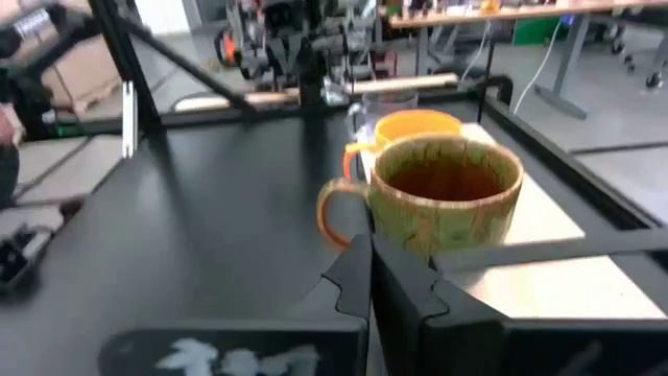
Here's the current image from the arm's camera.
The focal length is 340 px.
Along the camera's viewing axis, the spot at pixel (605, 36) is 140.6 in out.
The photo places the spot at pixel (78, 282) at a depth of 15.1 in.
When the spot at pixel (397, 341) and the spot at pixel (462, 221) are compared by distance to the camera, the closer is the spot at pixel (397, 341).
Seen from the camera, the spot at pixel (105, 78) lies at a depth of 128.0 in.
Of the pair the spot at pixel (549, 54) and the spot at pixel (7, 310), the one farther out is the spot at pixel (549, 54).
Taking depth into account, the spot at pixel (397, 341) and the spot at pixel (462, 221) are 5.3 in apart.
